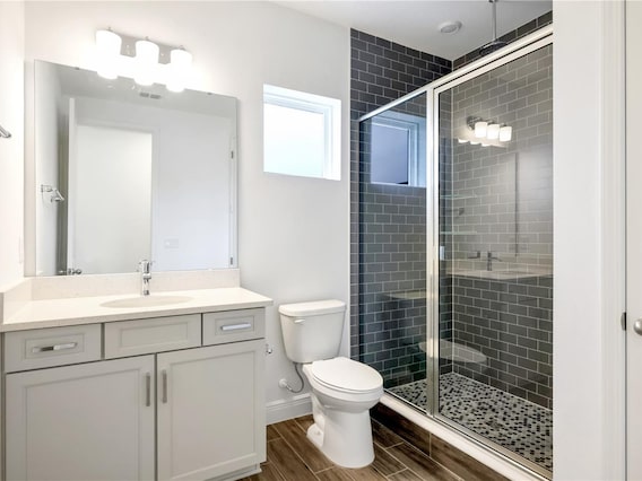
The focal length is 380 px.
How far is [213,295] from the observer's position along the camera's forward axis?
6.71 feet

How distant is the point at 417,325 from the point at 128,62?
226 centimetres

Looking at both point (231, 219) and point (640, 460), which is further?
point (231, 219)

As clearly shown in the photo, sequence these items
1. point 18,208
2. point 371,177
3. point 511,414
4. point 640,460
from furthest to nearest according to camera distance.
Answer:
1. point 371,177
2. point 511,414
3. point 18,208
4. point 640,460

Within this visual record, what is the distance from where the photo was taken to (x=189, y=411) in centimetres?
170

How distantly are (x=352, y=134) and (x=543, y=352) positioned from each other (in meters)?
1.83

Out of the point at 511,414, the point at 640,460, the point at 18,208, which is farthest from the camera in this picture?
the point at 511,414

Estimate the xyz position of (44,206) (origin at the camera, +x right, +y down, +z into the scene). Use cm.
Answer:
(-134, -17, 186)

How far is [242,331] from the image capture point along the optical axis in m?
1.81

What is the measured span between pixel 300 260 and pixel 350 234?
0.44m

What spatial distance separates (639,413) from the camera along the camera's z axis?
1.24 meters

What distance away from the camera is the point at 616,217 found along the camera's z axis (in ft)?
4.11

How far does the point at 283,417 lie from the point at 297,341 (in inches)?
21.5

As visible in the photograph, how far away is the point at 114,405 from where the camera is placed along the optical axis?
1558 millimetres

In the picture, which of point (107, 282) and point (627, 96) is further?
point (107, 282)

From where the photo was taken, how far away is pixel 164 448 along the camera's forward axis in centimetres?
165

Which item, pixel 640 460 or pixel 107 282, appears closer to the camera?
pixel 640 460

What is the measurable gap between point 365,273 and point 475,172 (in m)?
0.99

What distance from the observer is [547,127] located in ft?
6.84

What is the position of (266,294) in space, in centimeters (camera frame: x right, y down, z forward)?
(-34, 34, 239)

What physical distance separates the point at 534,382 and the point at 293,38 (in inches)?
103

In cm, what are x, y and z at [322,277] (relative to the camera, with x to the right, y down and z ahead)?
(1, 25, 258)

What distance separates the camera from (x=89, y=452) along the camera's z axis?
1.51 meters
